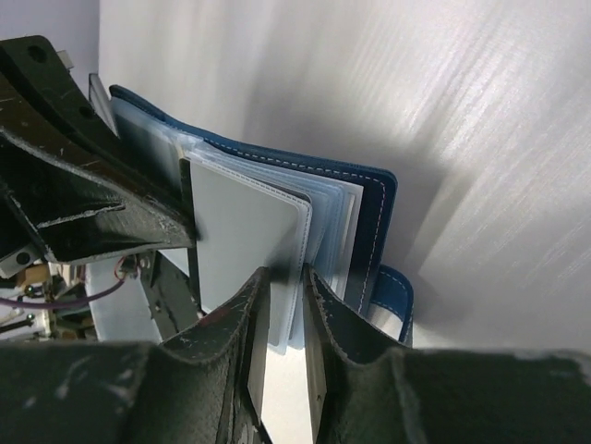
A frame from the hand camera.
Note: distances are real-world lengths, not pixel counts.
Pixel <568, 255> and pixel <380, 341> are 6.4 centimetres apart.
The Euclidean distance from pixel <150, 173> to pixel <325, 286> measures 10.4 centimetres.
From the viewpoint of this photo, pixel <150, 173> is 17.0 centimetres away.
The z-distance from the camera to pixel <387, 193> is 12.1 centimetres.
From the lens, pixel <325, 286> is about 11.7 centimetres away.
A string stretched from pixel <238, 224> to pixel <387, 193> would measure 5.9 centimetres.
